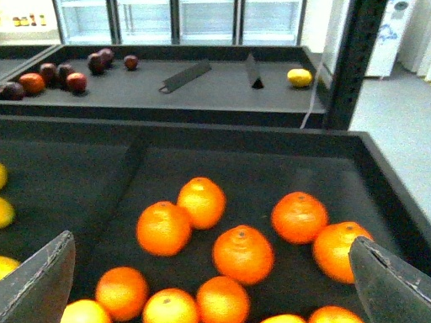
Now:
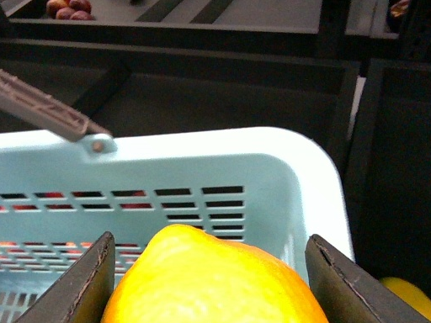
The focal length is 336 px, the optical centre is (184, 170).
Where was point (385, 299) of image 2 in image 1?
on the gripper
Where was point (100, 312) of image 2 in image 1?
on the gripper
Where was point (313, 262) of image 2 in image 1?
on the gripper
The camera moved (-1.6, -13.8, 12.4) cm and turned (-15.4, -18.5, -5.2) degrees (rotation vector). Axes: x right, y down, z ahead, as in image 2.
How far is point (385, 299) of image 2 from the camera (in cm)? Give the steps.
In image 1: it moves with the camera, so can't triangulate
Depth ≈ 7.1 cm
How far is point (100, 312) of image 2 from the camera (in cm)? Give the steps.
In image 1: it moves with the camera, so can't triangulate
Depth ≈ 8.3 cm
